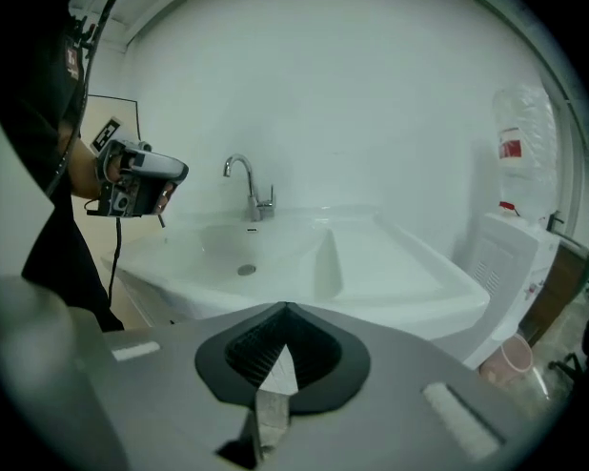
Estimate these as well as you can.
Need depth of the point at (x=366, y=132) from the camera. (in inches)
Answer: 18.4 inches
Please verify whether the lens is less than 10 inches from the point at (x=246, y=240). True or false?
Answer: False
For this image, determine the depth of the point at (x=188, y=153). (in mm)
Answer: 611 millimeters
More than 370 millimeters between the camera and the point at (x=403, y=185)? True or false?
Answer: True
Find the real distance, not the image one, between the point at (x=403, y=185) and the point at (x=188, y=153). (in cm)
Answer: 106.5 centimeters
